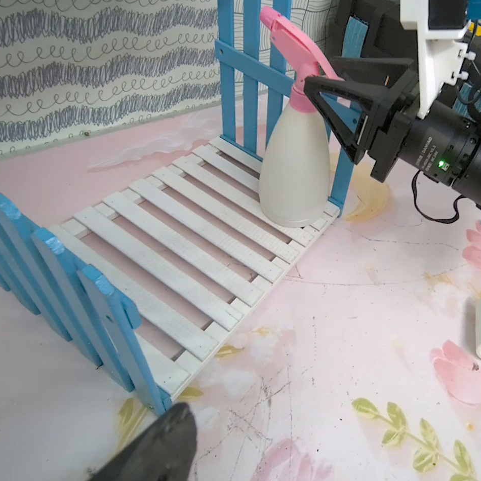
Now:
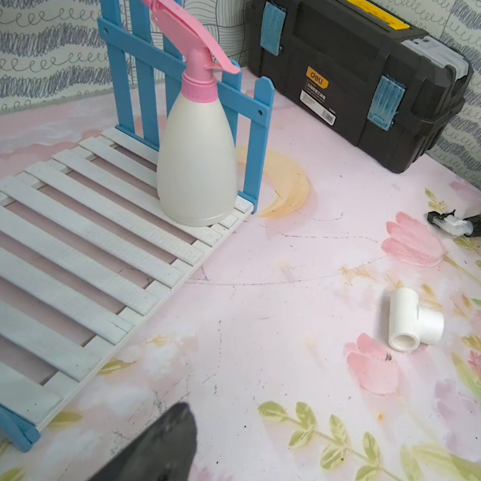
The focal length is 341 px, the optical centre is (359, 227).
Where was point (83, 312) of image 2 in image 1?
[202, 300]
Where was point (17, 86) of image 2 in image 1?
[142, 102]
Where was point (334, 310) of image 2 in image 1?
[419, 314]
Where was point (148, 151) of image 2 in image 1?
[247, 158]
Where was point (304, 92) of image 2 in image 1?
hidden
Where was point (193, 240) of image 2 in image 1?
[289, 240]
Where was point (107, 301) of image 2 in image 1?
[220, 291]
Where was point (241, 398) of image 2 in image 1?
[336, 391]
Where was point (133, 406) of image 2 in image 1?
[244, 388]
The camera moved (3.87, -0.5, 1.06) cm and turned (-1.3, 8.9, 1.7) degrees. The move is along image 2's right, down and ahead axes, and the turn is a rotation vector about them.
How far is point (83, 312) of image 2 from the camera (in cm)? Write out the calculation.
Same point in image 1: (202, 300)
Lens distortion: small
Corrected for the turn = (202, 300) rotated by (1.3, -8.9, -1.7) degrees = (136, 304)
Shift in x = 136 − 83 = 53 px
Pixels from centre = 136 − 359 = -223 px
Depth = (focal length × move right − pixels from centre × move ahead) ÷ shift = (341 × 3.87 − (-223) × 1.06) ÷ 53 = (1319.67 − (-236.38)) ÷ 53 = 1556.05 ÷ 53 = 29.4 cm
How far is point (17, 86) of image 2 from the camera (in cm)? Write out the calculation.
Same point in image 1: (142, 102)
Lens distortion: small, but non-square pixels can throw off triangulation
Depth by eye ≈ 45.6 cm
